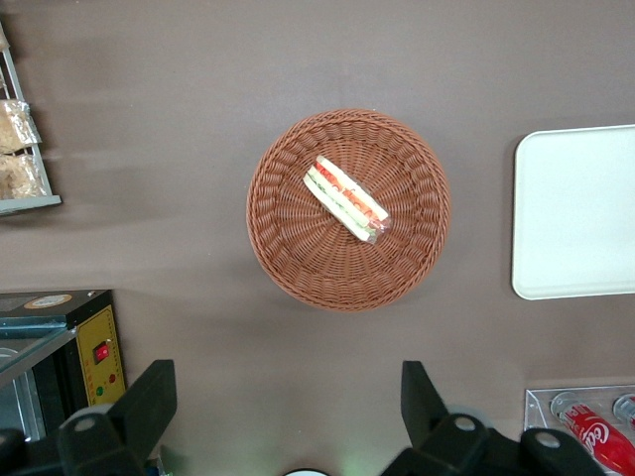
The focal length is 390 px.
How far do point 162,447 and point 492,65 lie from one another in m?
0.842

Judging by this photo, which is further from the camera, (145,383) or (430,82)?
(430,82)

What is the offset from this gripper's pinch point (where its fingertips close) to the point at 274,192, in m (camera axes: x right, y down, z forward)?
(-0.057, -0.129, 0.420)

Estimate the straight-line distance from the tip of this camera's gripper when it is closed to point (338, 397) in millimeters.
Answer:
552

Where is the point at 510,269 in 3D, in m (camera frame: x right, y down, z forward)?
(0.309, 0.042, 0.622)

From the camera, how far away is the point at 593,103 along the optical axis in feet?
1.876

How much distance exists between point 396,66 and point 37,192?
0.562 meters

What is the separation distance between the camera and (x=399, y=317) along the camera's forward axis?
2.100 feet

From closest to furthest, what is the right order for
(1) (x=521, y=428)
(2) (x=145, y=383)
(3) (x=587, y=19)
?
(2) (x=145, y=383), (3) (x=587, y=19), (1) (x=521, y=428)

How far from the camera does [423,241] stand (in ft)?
1.908

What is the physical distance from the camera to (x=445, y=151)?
0.588 metres

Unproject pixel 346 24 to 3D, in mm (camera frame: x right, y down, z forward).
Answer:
(38, -317, 555)

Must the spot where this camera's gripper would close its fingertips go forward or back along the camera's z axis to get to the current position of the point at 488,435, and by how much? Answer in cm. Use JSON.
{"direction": "back", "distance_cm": 6.3}

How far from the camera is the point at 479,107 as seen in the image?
1.886 feet

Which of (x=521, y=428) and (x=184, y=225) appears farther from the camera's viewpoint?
(x=521, y=428)

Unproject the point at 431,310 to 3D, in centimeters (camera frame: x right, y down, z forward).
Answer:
(18.4, 11.2, 63.7)

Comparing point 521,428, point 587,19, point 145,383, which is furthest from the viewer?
point 521,428

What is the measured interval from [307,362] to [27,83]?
24.20 inches

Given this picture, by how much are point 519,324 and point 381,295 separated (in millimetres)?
252

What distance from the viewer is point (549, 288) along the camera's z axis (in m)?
0.625

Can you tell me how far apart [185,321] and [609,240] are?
2.305 feet

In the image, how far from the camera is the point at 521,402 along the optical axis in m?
0.666

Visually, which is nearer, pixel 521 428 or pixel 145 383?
pixel 145 383

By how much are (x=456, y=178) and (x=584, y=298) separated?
0.298 metres

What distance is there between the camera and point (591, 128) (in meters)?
0.575

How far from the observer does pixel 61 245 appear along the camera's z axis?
623 millimetres

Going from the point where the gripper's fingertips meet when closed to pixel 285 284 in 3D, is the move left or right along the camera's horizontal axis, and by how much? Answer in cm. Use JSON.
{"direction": "left", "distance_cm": 4.0}
